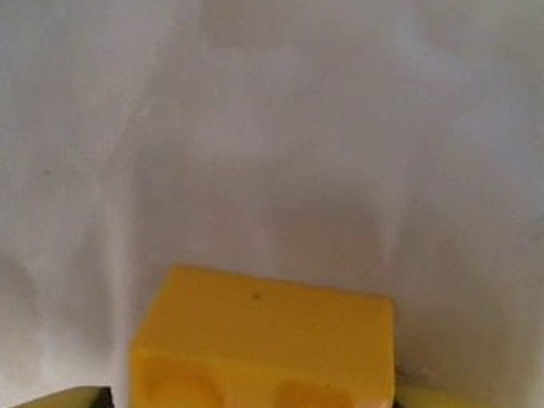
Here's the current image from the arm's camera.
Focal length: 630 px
the spot at pixel (516, 18) depth from viewpoint ... 7.0 cm
depth to the yellow brick at pixel (260, 399) ... 7.5 cm
further back: the spot at pixel (191, 34) or the spot at pixel (32, 300) ... the spot at pixel (32, 300)
distance camera to the spot at pixel (424, 293) ... 8.7 cm
3D dist the spot at pixel (516, 18) to the yellow brick at pixel (260, 399) ... 5.2 cm
camera range to the spot at pixel (328, 80) ... 7.6 cm
the spot at pixel (128, 245) distance from lens ... 9.1 cm
